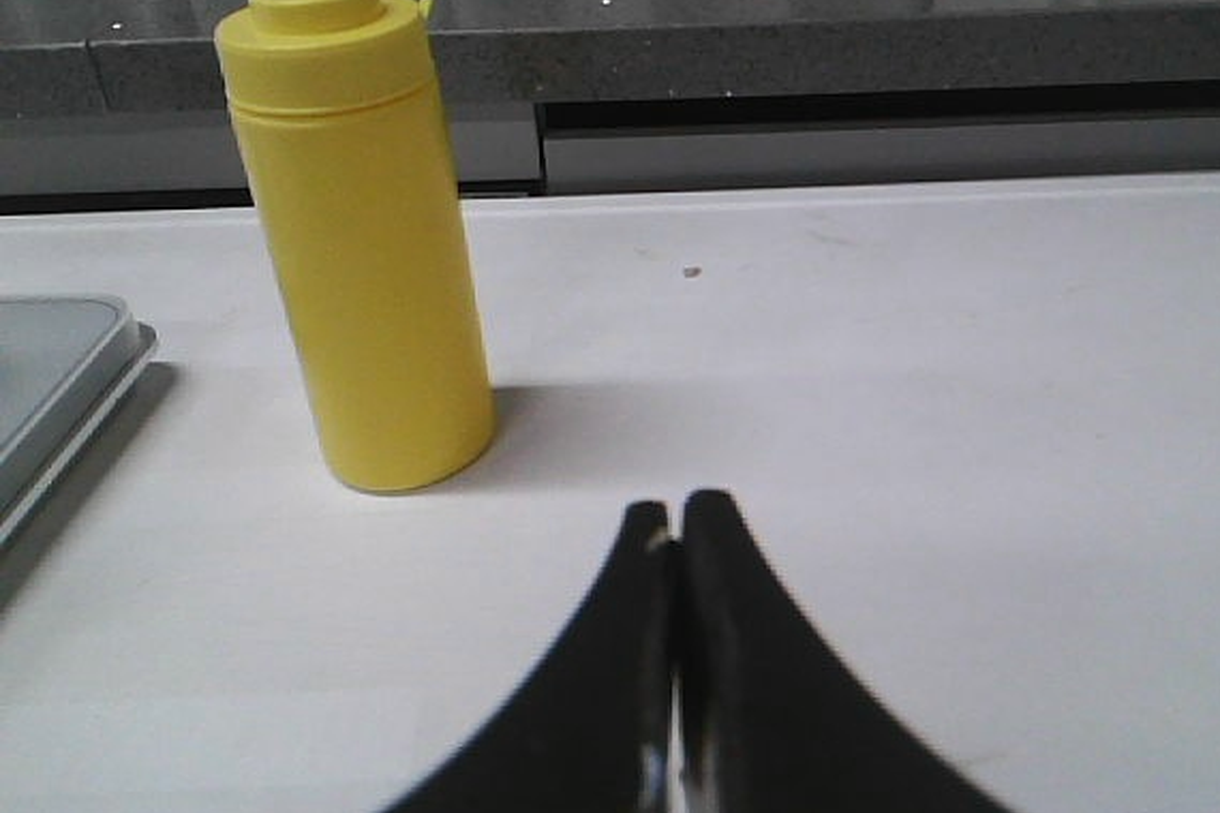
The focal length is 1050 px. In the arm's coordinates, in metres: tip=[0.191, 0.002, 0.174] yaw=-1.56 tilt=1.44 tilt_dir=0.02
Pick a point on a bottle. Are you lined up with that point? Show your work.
Bottle: pixel (334, 103)
Going straight down, the gripper lands: below the picture
Gap right in the picture ~ -0.104 m
Gap up in the picture ~ 0.204 m
Picture right, in the arm's axes = (cos(yaw), sin(yaw)) = (cos(-1.56), sin(-1.56)) = (0.011, -1.000)
Picture up, in the arm's axes = (-sin(yaw), cos(yaw)) = (1.000, 0.011)
Move = gap right * picture right + gap up * picture up = -0.104 * (0.011, -1.000) + 0.204 * (1.000, 0.011) = (0.203, 0.106) m
Target = tip + move = (0.191, 0.002) + (0.203, 0.106) = (0.394, 0.108) m
Length of the move = sqrt(0.203**2 + 0.106**2) = 0.229 m
Lined up (within 0.02 m)? 0.229 >= 0.02, so no
